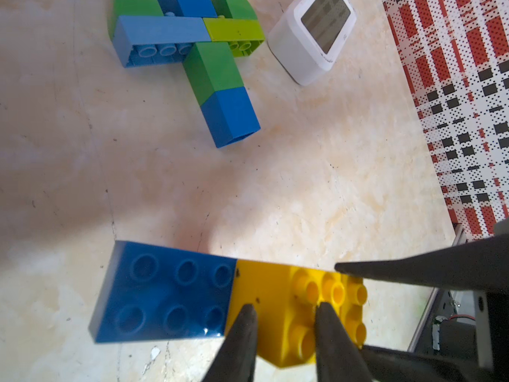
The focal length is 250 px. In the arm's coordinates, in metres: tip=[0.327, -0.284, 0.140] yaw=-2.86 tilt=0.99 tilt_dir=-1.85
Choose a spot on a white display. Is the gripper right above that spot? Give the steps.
White display: pixel (313, 28)
Going straight down, the gripper lands at: (284, 317)
Gap right in the image ≈ 0.098 m
Gap up in the image ≈ 0.255 m
Image right, in the arm's axes = (cos(yaw), sin(yaw)) = (cos(-2.86), sin(-2.86)) = (-0.961, -0.278)
Image up, in the arm's axes = (-sin(yaw), cos(yaw)) = (0.278, -0.961)
Move = gap right × image right + gap up × image up = 0.098 × (-0.961, -0.278) + 0.255 × (0.278, -0.961) = (-0.023, -0.272) m
New position = tip + move = (0.327, -0.284) + (-0.023, -0.272) = (0.304, -0.556) m
Distance to move = √((-0.023)² + (-0.272)²) = 0.273 m
Lined up (within 0.02 m)? 0.273 ≥ 0.02, so no
